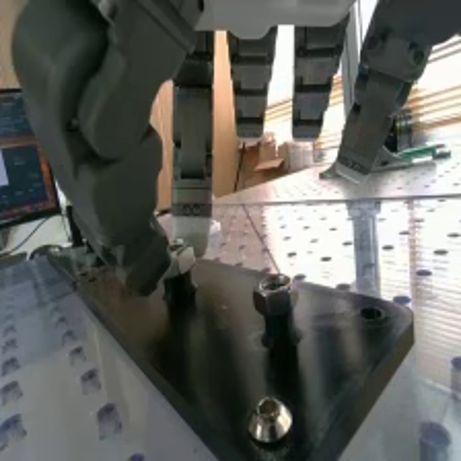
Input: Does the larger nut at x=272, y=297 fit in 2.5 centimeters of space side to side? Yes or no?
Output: yes
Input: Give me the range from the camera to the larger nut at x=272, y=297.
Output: 82 millimeters
